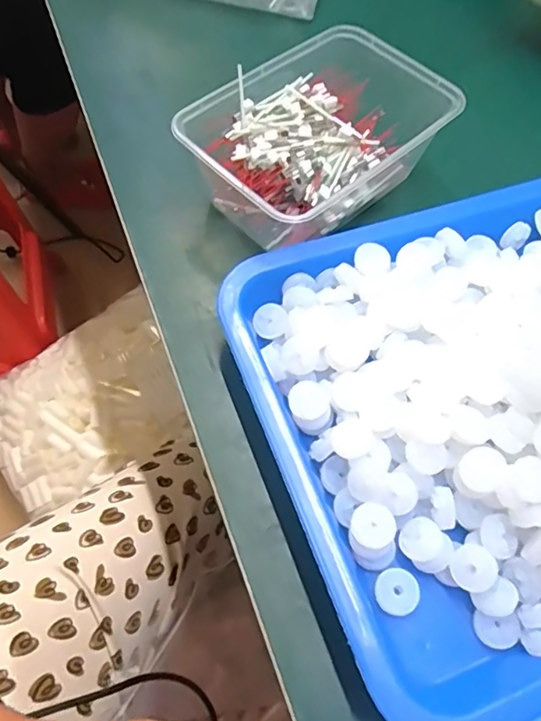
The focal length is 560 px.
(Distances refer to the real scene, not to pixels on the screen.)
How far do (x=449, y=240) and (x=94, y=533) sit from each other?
357 millimetres

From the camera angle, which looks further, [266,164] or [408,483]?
[266,164]

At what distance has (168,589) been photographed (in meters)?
0.49

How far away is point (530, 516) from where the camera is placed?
0.863 feet

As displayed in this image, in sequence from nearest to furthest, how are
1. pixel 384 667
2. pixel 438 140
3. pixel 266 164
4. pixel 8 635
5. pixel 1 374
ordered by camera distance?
pixel 384 667, pixel 266 164, pixel 8 635, pixel 438 140, pixel 1 374

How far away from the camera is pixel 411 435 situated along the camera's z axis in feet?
0.92

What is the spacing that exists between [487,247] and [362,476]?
0.605 ft

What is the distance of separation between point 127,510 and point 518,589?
1.082 feet

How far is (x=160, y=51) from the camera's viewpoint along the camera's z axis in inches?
19.41

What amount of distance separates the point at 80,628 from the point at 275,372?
268 millimetres

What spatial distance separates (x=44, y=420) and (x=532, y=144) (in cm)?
76.4

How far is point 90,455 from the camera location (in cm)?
85.1

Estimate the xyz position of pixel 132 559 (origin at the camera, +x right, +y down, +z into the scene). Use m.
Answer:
(-0.115, 0.165, 0.466)

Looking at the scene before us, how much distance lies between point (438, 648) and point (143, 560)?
27.9 cm

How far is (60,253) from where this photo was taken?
1249mm

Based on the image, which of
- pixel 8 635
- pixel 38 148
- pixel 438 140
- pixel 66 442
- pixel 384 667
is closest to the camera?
pixel 384 667

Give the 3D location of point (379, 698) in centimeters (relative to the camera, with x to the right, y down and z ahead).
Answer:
(4.4, 13.8, 22.9)

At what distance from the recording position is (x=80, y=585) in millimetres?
435

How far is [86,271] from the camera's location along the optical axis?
1.21 meters

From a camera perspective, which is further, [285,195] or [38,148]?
[38,148]

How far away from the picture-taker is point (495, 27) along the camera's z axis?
561mm

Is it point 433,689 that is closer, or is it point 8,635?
point 433,689

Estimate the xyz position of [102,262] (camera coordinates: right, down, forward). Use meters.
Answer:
(-0.365, -0.214, 1.221)
